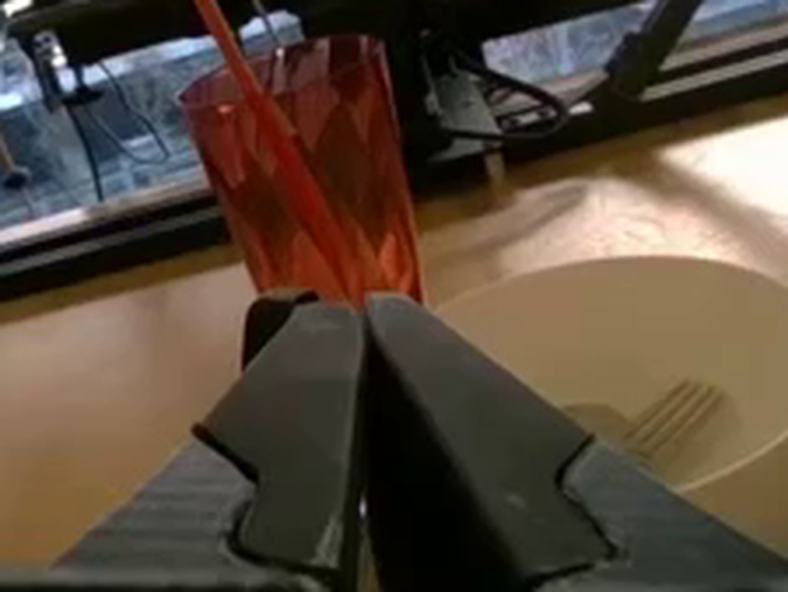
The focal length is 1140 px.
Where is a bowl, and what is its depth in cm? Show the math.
Pixel: (607, 327)
Opposite edges: (624, 420), (730, 268)
Span in the image = √((730 − 624)² + (420 − 268)²) = 185 px
Actual span ≈ 7.2 cm
Depth = focal length × actual span ÷ span in the image = 1140 × 7.2 ÷ 185 = 44.4 cm
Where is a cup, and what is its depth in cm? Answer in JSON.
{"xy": [327, 82], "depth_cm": 50.2}
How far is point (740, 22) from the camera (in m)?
0.833
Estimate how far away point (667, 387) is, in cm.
42.1
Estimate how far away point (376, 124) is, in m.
0.515
